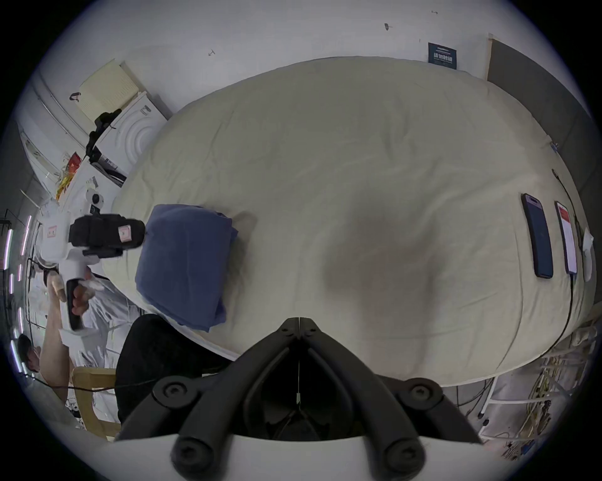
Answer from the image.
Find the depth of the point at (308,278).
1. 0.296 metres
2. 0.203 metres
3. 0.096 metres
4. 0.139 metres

2

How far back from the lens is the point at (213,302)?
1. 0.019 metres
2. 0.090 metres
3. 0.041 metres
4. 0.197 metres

4

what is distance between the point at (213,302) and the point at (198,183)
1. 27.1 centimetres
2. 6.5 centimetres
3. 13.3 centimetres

1

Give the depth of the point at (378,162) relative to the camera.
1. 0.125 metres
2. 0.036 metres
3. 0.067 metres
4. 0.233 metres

4

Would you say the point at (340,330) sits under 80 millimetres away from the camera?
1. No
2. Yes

1

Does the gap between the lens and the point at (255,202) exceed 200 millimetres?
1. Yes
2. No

1

